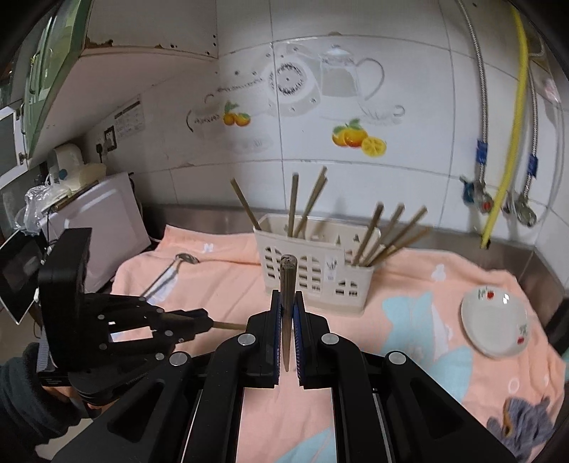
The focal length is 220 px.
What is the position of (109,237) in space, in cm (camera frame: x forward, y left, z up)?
(44.6, 46.3, 1.4)

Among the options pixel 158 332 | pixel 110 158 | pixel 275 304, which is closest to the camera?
pixel 275 304

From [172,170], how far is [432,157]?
0.607m

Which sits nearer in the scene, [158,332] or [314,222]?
[158,332]

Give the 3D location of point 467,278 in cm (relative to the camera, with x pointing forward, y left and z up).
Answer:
(33.6, -38.8, -7.6)

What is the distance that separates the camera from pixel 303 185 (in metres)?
0.427

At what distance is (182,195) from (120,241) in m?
0.225

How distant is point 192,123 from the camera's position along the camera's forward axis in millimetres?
424

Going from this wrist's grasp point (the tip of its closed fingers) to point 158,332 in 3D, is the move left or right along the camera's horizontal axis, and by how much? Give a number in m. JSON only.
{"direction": "left", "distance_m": 0.111}

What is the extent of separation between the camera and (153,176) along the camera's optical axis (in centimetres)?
55.1

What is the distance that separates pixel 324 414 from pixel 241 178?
0.465m

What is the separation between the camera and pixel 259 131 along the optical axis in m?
0.394

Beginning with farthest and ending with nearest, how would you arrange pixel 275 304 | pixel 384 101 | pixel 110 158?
pixel 110 158, pixel 384 101, pixel 275 304

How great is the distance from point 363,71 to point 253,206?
1.209 feet

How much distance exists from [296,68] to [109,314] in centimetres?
45.0

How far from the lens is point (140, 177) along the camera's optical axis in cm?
57.4

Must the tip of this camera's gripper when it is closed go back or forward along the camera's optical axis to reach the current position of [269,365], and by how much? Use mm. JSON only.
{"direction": "back", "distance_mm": 60}

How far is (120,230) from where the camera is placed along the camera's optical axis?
480 millimetres

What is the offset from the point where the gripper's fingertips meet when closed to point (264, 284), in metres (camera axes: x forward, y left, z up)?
(0.313, 0.041, -0.048)

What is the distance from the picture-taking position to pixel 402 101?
0.902 ft

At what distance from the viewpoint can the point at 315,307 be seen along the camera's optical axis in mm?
375

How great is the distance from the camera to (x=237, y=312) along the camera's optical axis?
38.1 cm

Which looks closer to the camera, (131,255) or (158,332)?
(158,332)

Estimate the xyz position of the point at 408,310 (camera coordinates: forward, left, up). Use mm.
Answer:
(348, -232, -126)

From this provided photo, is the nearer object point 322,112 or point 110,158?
point 322,112

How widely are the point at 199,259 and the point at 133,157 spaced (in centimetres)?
41.4

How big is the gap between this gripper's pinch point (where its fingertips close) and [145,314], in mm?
144
